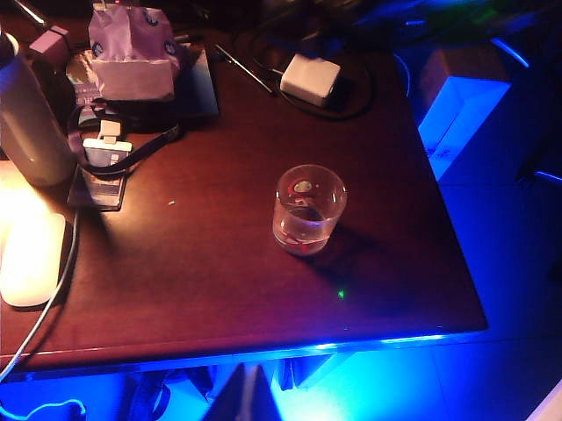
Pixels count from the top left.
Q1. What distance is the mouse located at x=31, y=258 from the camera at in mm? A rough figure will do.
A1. In this image, the depth of the mouse located at x=31, y=258 is roughly 444 mm.

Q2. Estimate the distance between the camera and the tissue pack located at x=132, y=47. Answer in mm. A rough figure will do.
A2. The camera sees the tissue pack located at x=132, y=47 at a depth of 517 mm.

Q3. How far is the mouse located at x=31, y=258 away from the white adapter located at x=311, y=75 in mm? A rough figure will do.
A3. The white adapter located at x=311, y=75 lies at a distance from the mouse located at x=31, y=258 of about 456 mm.

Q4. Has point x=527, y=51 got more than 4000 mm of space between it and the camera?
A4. No

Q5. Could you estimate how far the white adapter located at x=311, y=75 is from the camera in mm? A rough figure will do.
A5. The range from the camera to the white adapter located at x=311, y=75 is 628 mm.

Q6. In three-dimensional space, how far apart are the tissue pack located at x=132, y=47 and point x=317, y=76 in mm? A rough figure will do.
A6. The vector from the tissue pack located at x=132, y=47 to point x=317, y=76 has a length of 271 mm.

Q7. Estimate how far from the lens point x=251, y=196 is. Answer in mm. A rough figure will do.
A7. Point x=251, y=196 is at a depth of 538 mm.

